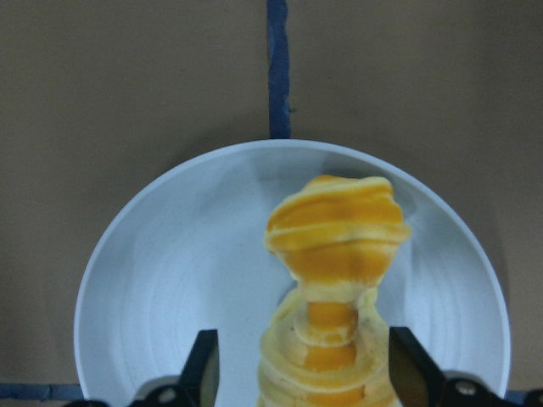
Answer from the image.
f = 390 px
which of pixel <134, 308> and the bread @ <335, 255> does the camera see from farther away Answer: pixel <134, 308>
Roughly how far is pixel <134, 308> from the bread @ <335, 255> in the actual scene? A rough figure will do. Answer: Somewhere around 12 cm.
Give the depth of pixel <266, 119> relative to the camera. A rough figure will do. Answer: 19 cm.
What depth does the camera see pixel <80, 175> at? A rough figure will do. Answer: It's roughly 20 cm from the lens.
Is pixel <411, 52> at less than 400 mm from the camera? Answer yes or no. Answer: Yes
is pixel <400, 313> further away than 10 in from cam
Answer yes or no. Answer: No
